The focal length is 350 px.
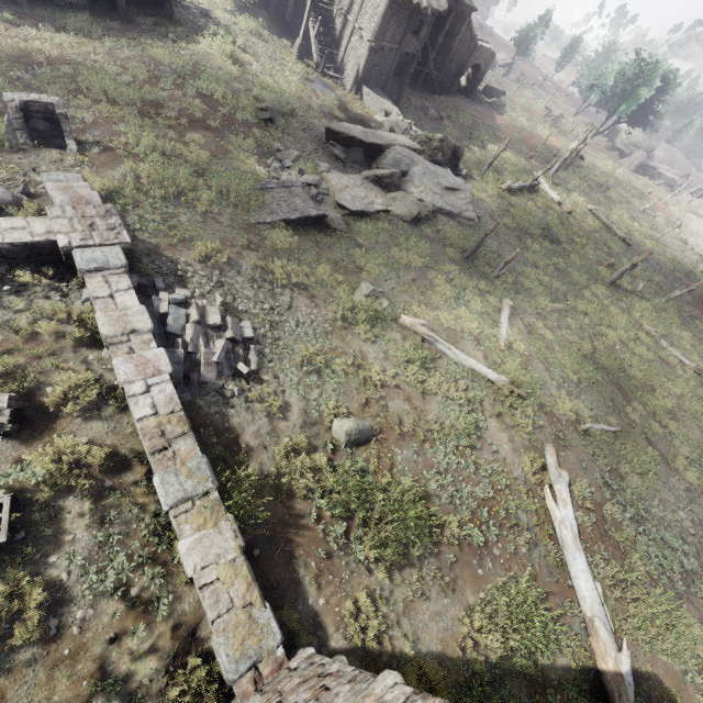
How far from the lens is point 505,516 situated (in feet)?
29.4

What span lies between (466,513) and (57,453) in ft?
27.8

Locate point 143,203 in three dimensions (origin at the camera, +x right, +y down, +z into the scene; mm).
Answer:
(-6153, -4367, 10391)

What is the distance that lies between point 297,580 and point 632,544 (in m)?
8.89

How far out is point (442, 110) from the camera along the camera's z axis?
35531mm

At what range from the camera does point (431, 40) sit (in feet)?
115

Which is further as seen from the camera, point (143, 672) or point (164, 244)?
point (164, 244)

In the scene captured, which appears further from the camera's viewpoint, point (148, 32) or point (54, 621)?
point (148, 32)

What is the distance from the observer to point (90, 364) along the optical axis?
6.86 m

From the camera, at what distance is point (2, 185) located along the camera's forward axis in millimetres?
8734

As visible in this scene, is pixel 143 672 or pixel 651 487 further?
pixel 651 487

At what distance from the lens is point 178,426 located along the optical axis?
629cm

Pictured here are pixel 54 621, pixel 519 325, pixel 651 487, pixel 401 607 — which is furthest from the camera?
pixel 519 325

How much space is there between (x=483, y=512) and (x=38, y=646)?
335 inches

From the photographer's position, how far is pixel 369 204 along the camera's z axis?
16.6 metres

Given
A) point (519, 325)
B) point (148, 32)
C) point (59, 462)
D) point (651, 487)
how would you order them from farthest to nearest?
point (148, 32) > point (519, 325) > point (651, 487) > point (59, 462)

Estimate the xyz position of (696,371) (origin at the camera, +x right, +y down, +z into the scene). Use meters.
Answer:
(20.24, 1.19, 20.59)

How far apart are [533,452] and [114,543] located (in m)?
10.4

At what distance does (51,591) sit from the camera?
4.94 m

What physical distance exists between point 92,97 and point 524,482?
66.4 feet

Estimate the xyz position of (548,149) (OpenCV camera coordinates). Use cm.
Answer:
(2398, -2451, 4275)

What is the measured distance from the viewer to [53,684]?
4.48 metres

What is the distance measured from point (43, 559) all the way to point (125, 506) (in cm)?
112
